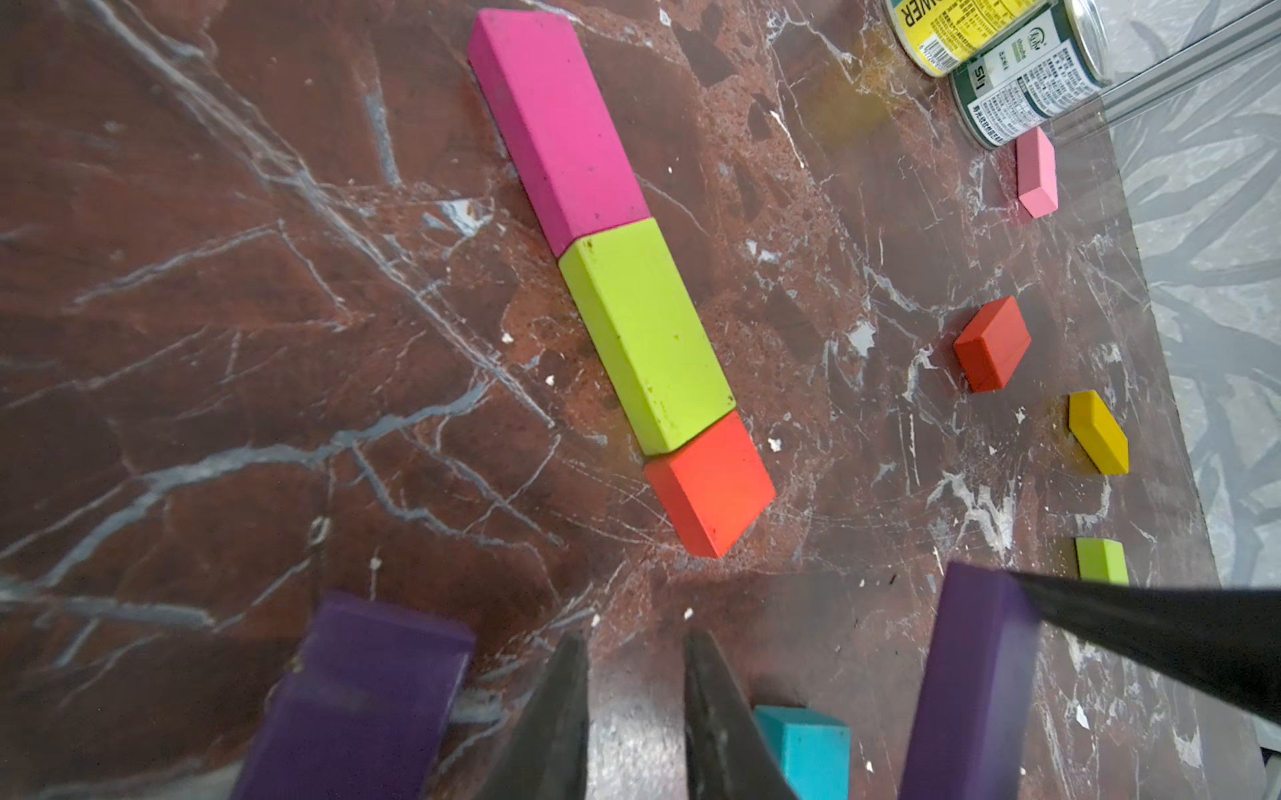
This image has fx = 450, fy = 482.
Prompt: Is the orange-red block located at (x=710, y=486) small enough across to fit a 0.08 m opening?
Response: Yes

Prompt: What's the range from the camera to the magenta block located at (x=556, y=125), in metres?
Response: Around 0.122 m

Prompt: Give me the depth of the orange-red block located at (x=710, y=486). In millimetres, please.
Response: Around 128 mm

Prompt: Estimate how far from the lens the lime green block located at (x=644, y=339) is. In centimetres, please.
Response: Around 12.5 cm

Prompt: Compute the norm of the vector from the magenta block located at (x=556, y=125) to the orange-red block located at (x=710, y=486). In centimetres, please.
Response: Around 10.3 cm

